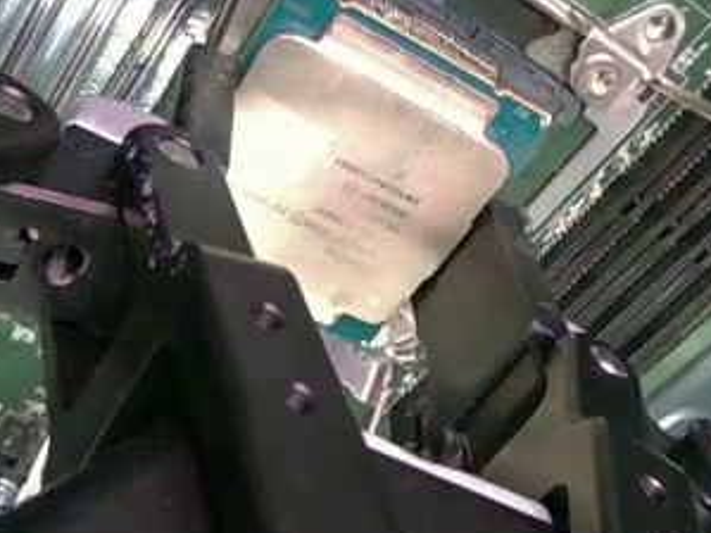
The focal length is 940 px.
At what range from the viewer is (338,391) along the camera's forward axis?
0.08 metres

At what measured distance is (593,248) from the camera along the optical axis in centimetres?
20.1

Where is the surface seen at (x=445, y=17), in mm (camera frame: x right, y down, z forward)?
(16, -45, 169)

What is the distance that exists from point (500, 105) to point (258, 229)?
0.04m

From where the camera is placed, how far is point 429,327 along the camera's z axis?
151 mm

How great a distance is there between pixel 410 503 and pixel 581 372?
0.04m

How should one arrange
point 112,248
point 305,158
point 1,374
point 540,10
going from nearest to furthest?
point 112,248
point 305,158
point 540,10
point 1,374

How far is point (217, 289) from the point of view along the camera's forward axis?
8.6cm

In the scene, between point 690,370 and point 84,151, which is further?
point 690,370

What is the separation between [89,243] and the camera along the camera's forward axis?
10.4 centimetres

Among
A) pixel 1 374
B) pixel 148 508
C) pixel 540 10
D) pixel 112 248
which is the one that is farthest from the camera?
pixel 1 374

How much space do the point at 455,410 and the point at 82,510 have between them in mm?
77

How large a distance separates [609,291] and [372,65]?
0.09m

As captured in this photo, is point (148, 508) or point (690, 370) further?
point (690, 370)

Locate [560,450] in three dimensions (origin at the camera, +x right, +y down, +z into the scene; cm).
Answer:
(2.2, 2.0, 10.6)

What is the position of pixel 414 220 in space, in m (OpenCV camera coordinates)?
(0.009, -0.007, 0.149)

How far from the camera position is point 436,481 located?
9.1cm

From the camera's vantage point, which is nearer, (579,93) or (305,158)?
(305,158)

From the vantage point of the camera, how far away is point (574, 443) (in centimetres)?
10.5

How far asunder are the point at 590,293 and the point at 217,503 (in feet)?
0.49

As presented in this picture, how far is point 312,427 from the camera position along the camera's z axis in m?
0.08

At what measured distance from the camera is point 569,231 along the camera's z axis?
7.80 inches

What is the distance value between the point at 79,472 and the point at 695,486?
2.90 inches
